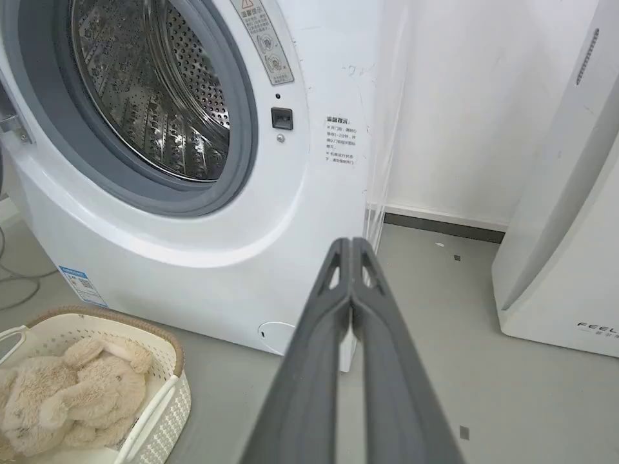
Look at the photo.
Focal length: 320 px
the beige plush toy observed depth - 0.481 meters.
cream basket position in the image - (160,360)
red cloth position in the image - Not in view.
